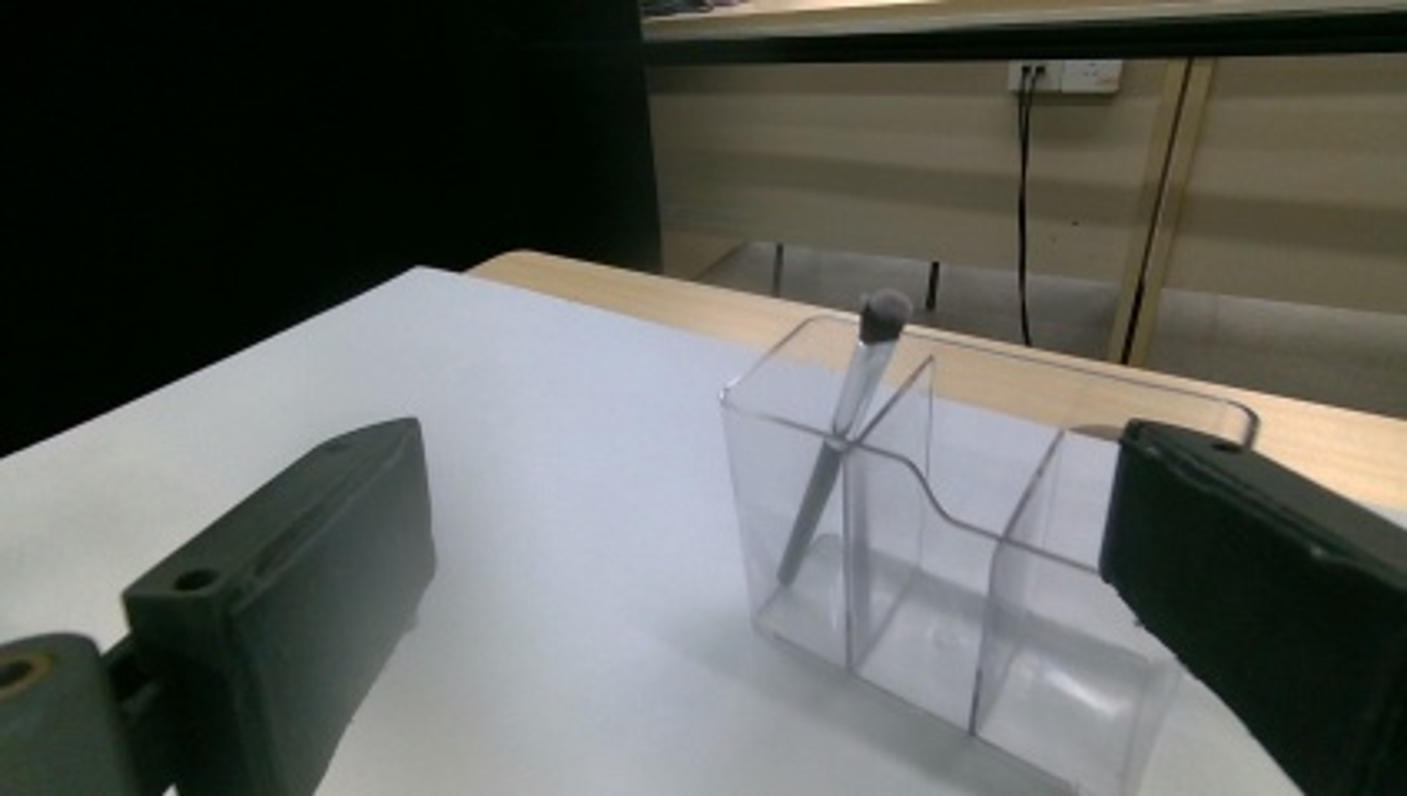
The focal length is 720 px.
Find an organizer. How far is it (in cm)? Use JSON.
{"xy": [950, 598], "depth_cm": 19.3}
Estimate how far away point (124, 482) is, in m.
0.398
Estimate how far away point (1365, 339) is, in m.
1.500
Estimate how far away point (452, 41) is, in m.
1.160
